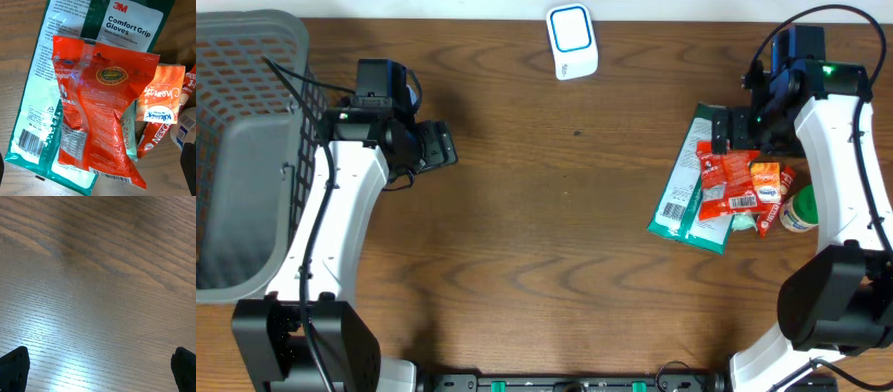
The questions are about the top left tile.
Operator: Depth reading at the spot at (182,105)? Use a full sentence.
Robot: By my estimate, the spot at (182,105) is 24.6 cm from the camera.
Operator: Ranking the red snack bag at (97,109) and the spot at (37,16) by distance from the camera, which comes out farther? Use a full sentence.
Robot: Seen from the camera, of the red snack bag at (97,109) and the spot at (37,16) the further one is the spot at (37,16).
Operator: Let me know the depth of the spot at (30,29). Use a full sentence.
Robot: In this image, the depth of the spot at (30,29) is roughly 21.9 cm.
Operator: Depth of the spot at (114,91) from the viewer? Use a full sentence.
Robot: The spot at (114,91) lies at roughly 14.9 cm from the camera.
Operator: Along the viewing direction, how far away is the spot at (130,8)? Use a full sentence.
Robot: The range from the camera to the spot at (130,8) is 19.4 cm.
